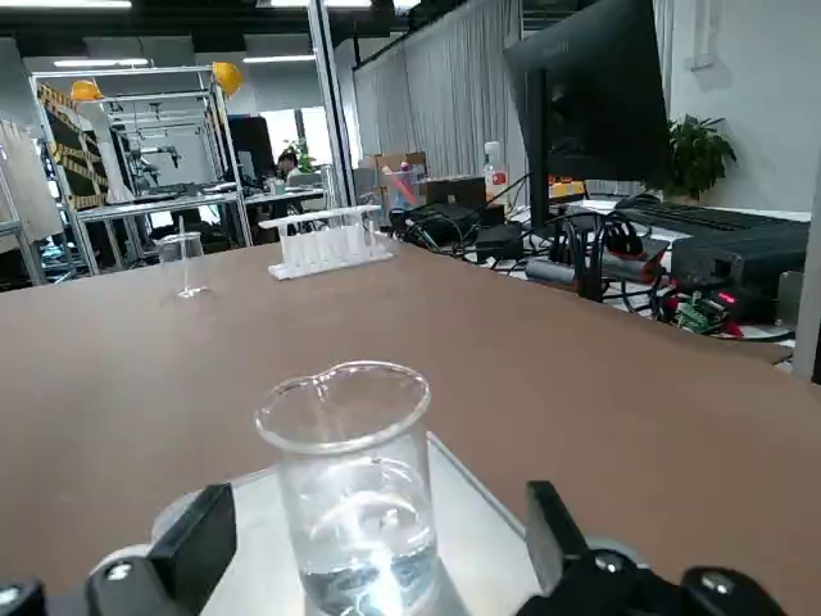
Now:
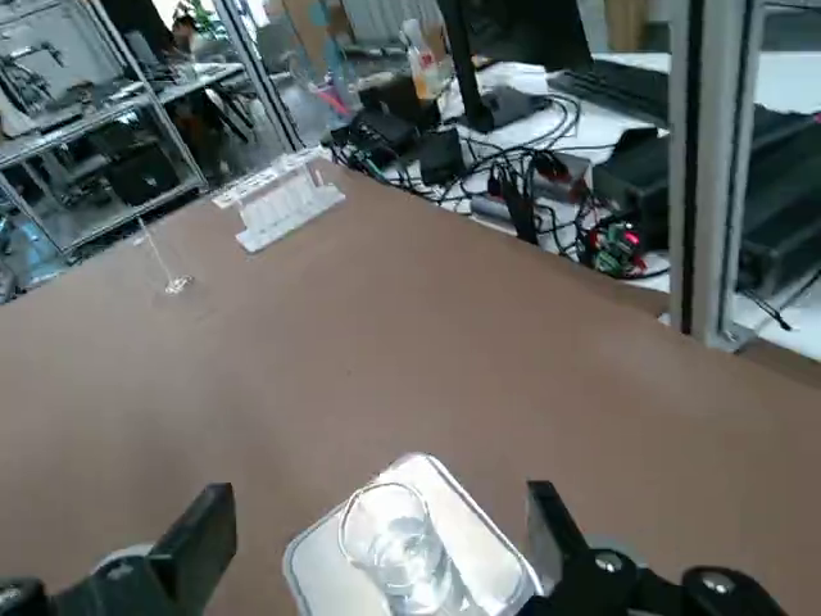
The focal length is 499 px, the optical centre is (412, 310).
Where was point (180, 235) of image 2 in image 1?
[216, 266]
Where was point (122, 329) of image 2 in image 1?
[117, 315]
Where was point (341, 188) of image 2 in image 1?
[391, 249]
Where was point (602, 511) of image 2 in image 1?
hidden
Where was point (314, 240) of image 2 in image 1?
[350, 279]
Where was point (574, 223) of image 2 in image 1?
[647, 293]
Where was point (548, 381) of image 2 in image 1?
[615, 408]
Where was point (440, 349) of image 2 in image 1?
[471, 366]
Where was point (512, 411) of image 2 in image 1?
[561, 429]
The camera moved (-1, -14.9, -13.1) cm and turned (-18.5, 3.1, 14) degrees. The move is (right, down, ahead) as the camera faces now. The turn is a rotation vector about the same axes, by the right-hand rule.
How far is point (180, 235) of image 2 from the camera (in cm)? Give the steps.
In image 1: (216, 266)
Lens distortion: small
Corrected for the turn = (216, 266) rotated by (18.5, -3.1, -14) degrees = (143, 151)
Parallax in y = 151 − 235 = -84 px
Pixels from centre = 151 − 310 = -159 px
Depth = (focal length × move down − pixels from centre × move ahead) ÷ parallax = (499 × (-14.9) − (-159) × (-13.1)) ÷ (-84) = (-7435.1 − 2082.9) ÷ (-84) = -9518 ÷ (-84) = 113.3 cm
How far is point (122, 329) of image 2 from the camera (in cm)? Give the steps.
In image 1: (117, 315)
Lens distortion: small
Corrected for the turn = (117, 315) rotated by (18.5, -3.1, -14) degrees = (61, 229)
Parallax in y = 229 − 329 = -100 px
Pixels from centre = 229 − 310 = -81 px
Depth = (focal length × move down − pixels from centre × move ahead) ÷ parallax = (499 × (-14.9) − (-81) × (-13.1)) ÷ (-100) = (-7435.1 − 1061.1) ÷ (-100) = -8496.2 ÷ (-100) = 85.0 cm
